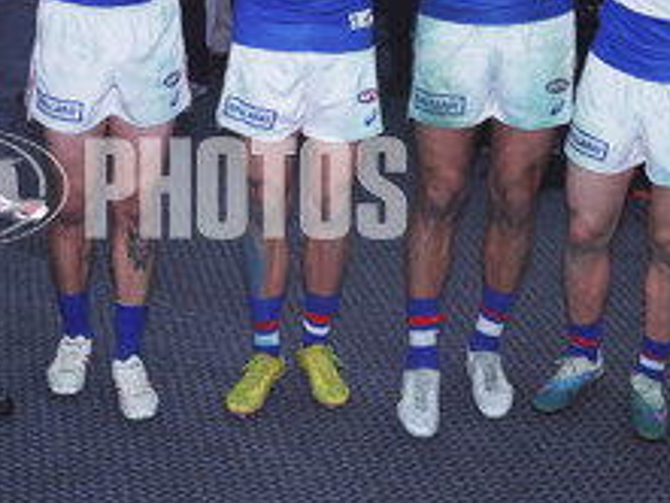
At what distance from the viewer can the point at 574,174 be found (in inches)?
139

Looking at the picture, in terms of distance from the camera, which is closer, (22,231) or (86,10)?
(86,10)

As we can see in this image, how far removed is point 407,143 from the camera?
234 inches

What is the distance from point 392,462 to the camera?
3.50 metres

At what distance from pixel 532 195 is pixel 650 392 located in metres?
0.58

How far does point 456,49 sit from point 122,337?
3.75 feet

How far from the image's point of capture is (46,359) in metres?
3.89

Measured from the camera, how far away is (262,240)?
3.62 m

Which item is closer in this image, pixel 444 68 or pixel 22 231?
pixel 444 68

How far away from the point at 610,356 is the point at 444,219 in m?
0.82

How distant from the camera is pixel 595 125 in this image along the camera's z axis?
11.2 ft

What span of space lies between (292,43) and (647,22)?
2.71 ft

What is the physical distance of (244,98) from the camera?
3427 millimetres

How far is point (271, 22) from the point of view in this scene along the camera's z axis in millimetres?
3356

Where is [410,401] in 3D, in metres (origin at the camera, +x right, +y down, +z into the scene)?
(0.19, 0.39, 3.65)

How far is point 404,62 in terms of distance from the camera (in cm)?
645

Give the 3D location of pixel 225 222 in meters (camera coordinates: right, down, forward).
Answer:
(-0.40, -0.11, 5.05)

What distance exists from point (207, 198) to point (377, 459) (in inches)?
80.0

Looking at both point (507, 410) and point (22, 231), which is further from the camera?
point (22, 231)

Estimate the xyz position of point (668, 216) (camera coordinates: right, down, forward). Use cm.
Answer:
(80, -9, 350)

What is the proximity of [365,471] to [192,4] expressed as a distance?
335cm
